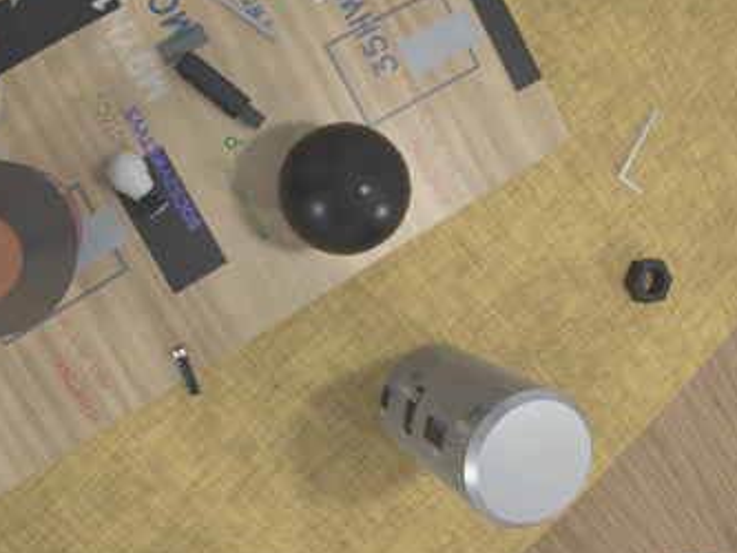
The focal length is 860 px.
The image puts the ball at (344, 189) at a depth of 0.391 m.
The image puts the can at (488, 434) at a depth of 0.363 m.
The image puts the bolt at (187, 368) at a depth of 0.435 m.
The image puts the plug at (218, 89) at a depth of 0.420 m.
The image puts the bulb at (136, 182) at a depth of 0.407 m.
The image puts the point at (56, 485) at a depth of 0.427 m.
